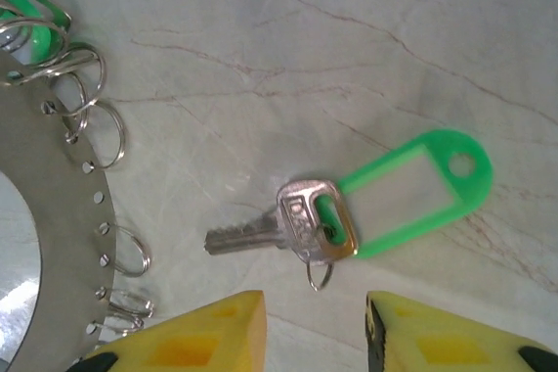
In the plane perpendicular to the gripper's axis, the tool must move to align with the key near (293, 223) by 0.6 cm left and 0.8 cm up.
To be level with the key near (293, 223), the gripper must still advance 2.6 cm.
